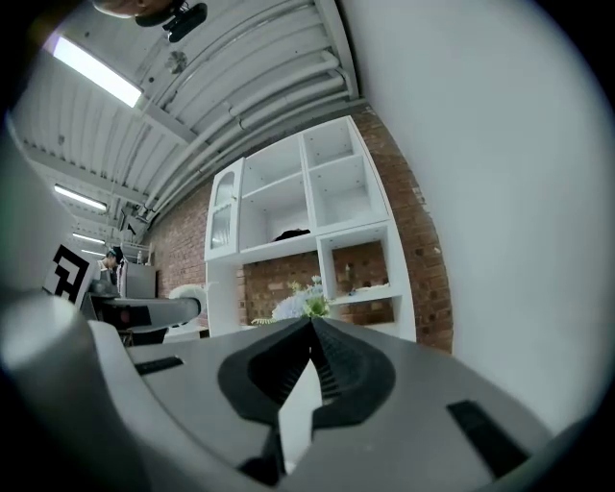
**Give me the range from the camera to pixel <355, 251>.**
The scene depth at pixel <355, 251> is 30.0 inches.

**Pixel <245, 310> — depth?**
From the lens, pixel <245, 310> is about 37.5 inches away.

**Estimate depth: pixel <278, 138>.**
The photo places pixel <278, 138> at a depth of 48.0 inches.

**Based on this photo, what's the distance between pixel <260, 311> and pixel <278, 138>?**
The vector from pixel <260, 311> to pixel <278, 138> has a length of 60.1 inches.

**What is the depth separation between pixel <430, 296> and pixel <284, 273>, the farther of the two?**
From the viewpoint, pixel <284, 273> is farther than pixel <430, 296> by approximately 12.1 inches.

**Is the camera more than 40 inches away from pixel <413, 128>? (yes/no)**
no

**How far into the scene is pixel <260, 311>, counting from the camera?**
Judging by eye, pixel <260, 311> is 35.7 inches from the camera.

